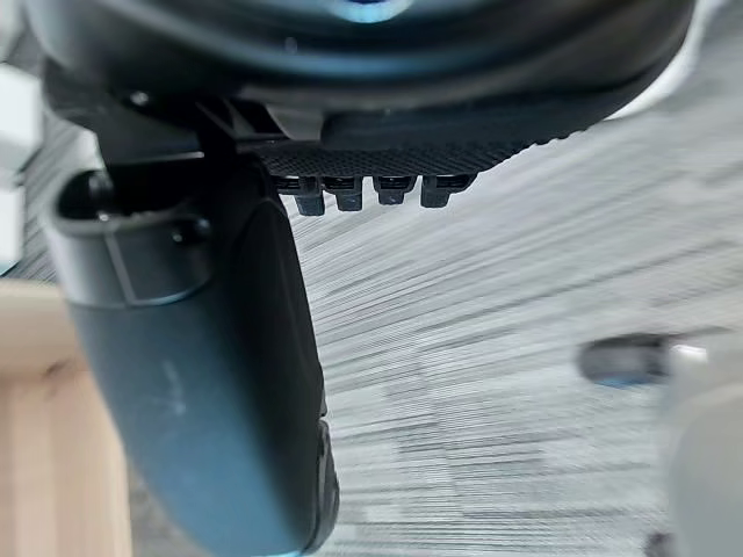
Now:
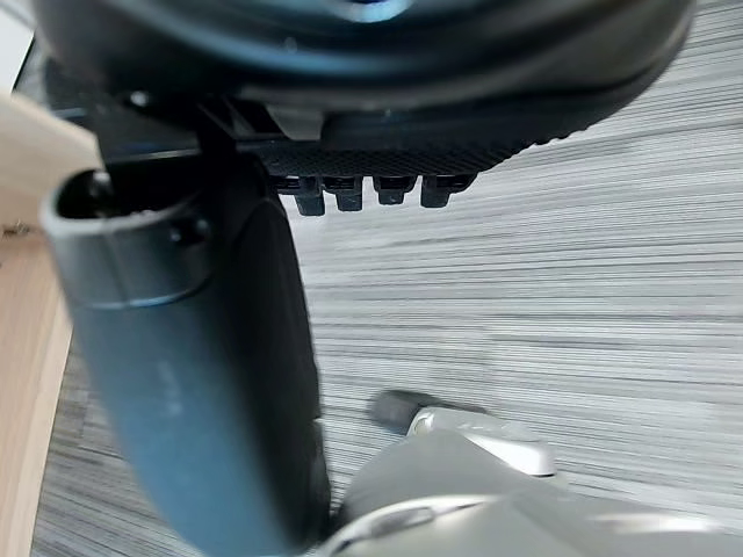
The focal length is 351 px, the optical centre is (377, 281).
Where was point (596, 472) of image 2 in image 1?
[503, 445]
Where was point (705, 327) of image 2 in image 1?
[550, 305]
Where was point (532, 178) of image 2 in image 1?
[401, 218]
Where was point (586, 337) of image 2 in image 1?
[470, 336]
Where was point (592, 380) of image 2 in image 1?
[482, 370]
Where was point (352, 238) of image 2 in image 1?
hidden
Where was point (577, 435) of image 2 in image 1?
[483, 418]
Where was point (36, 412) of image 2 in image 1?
[97, 515]
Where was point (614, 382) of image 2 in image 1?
[498, 367]
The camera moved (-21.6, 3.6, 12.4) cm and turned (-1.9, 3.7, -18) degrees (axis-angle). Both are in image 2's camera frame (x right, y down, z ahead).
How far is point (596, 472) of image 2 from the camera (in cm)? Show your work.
Same point in image 1: (503, 445)
Lens distortion: small
Without the rotation = (503, 445) rotated by (1.9, -3.7, 18) degrees = (424, 455)
Shift in x = 424 - 596 = -172 px
Pixels from centre = 424 - 377 = 47 px
Depth = (focal length * move right - pixels from centre * move ahead) / shift = (351 * (-21.6) - 47 * 12.4) / (-172) = (-7581.6 - 582.8) / (-172) = -8164.4 / (-172) = 47.5 cm
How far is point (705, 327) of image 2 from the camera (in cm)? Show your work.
Same point in image 1: (550, 305)
Lens distortion: small
Without the rotation = (550, 305) rotated by (1.9, -3.7, 18) degrees = (509, 340)
Shift in x = 509 - 705 = -196 px
Pixels from centre = 509 - 377 = 132 px
Depth = (focal length * move right - pixels from centre * move ahead) / shift = (351 * (-21.6) - 132 * 12.4) / (-196) = (-7581.6 - 1636.8) / (-196) = -9218.4 / (-196) = 47.0 cm
